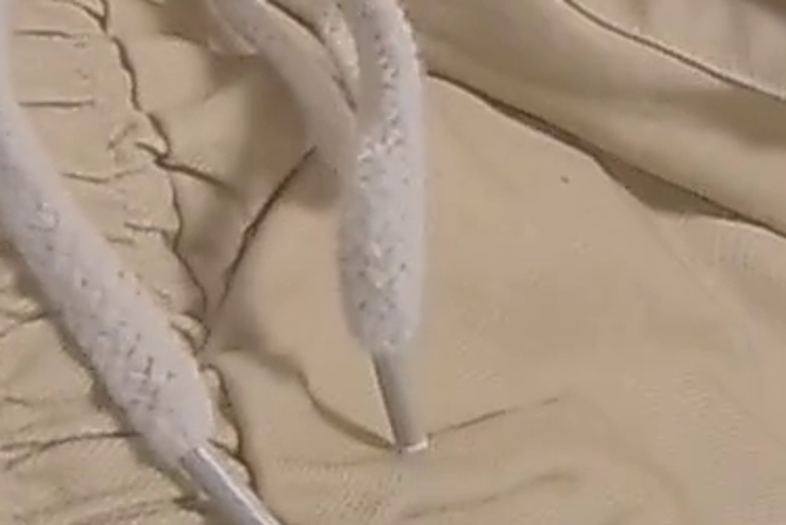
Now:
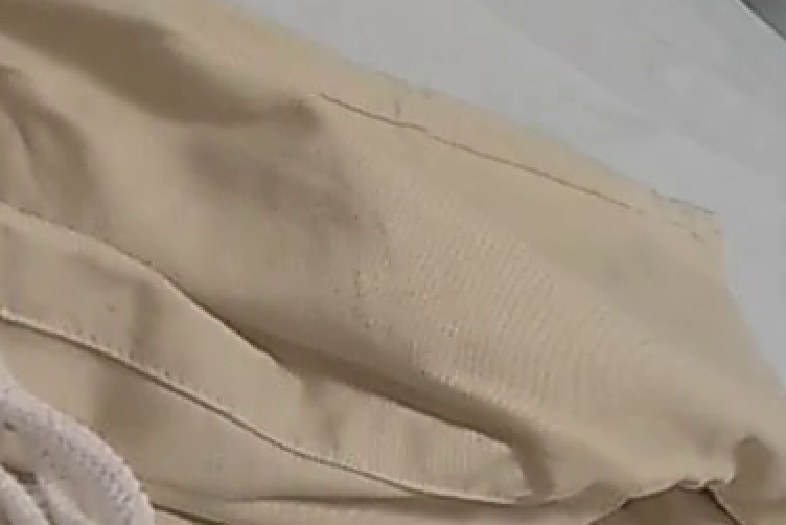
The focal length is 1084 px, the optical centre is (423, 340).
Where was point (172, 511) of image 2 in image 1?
[459, 86]
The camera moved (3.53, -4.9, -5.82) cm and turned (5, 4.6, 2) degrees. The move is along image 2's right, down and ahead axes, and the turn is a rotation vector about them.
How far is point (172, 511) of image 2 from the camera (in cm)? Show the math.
Same point in image 1: (459, 86)
Lens distortion: small
Without the rotation = (459, 86) rotated by (-5, -4.6, -2) degrees = (365, 184)
Parallax in y = 184 - 511 = -327 px
Pixels from centre = 184 - 340 = -156 px
Depth = (focal length · move down - pixels from centre · move ahead) / parallax = (1084 · (-4.9) - (-156) · (-5.82)) / (-327) = (-5311.6 - 907.92) / (-327) = -6219.52 / (-327) = 19.0 cm
